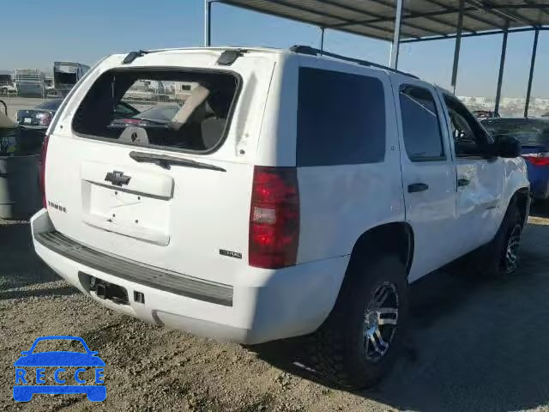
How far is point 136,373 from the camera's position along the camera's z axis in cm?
324

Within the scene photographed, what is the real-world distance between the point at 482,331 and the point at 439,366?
32.4 inches

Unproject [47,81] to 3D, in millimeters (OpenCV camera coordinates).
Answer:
(-18589, -10155, 42000)

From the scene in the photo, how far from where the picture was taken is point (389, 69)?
136 inches

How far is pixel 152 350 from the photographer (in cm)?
356

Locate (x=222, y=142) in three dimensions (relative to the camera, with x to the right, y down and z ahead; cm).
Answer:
(-26, -32, 254)

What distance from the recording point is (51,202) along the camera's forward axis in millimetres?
3338

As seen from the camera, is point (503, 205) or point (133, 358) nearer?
point (133, 358)

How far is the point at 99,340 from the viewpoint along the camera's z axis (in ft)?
11.9

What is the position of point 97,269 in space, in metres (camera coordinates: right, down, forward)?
(-1.00, 0.36, 2.89)

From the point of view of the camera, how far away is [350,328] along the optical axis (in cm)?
292

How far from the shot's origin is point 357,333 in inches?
117

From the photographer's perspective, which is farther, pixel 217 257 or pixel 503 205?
pixel 503 205

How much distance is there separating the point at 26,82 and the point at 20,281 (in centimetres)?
3861

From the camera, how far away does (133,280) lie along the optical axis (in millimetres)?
2723

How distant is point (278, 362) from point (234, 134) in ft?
5.82

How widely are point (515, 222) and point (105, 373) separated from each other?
14.4 feet

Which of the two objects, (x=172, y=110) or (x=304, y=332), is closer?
(x=304, y=332)

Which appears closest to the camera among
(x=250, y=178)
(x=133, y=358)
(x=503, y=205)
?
(x=250, y=178)

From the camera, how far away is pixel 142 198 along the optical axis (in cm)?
277

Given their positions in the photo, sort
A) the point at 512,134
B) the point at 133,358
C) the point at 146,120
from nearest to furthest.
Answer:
the point at 133,358
the point at 146,120
the point at 512,134

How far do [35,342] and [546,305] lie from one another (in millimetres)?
4403

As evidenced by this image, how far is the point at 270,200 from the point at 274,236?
171mm
